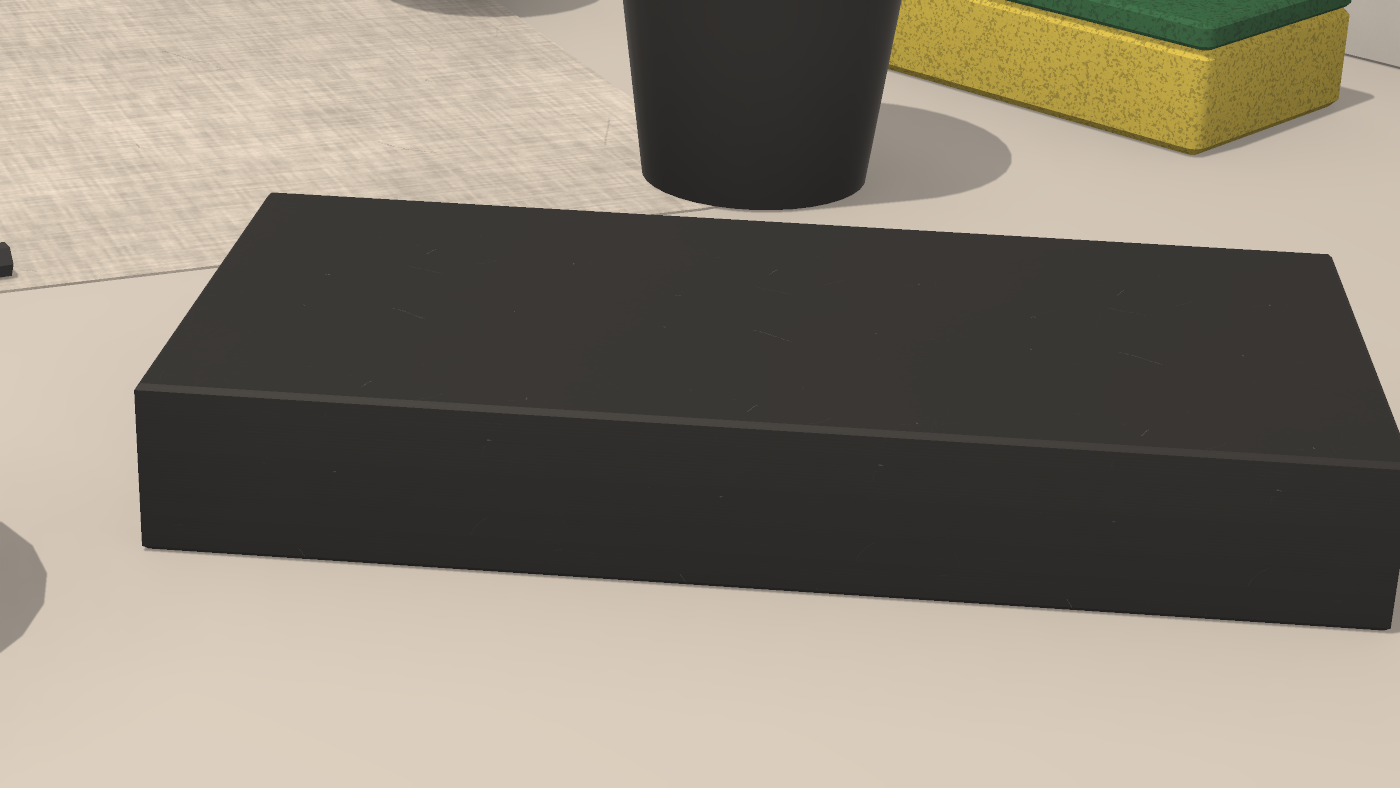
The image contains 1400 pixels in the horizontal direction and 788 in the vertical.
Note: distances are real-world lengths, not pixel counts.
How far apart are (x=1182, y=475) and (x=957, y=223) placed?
171 mm

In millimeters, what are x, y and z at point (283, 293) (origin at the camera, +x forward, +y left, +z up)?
(430, 65, 16)

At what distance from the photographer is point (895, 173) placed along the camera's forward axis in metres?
0.58

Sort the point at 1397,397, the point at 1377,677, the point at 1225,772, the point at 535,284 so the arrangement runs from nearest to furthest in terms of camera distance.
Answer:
the point at 1225,772, the point at 1377,677, the point at 535,284, the point at 1397,397

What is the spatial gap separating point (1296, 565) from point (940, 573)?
5.1 cm

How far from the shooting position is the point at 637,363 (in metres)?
0.41

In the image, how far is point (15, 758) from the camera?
350 millimetres

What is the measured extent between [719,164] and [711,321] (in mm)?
129

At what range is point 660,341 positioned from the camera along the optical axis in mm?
417

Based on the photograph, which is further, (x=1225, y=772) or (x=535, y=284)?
(x=535, y=284)

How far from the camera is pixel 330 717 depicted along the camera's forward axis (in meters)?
0.36

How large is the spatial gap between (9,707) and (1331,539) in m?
0.18

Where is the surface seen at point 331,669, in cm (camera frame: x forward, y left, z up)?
(37.5, 5.0, -3.8)

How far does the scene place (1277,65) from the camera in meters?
0.61

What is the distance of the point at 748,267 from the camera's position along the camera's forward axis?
0.45 metres

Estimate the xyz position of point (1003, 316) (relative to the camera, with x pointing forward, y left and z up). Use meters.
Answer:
(0.432, -0.048, 0.012)

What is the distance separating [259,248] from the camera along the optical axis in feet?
1.47

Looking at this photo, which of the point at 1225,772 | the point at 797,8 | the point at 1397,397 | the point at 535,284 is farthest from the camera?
the point at 797,8

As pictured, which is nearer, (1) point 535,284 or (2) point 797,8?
(1) point 535,284

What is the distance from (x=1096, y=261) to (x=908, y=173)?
12.8 centimetres

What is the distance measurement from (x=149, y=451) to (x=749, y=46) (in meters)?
0.18

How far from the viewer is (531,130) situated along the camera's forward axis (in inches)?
23.47

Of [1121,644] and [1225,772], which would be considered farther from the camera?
[1121,644]
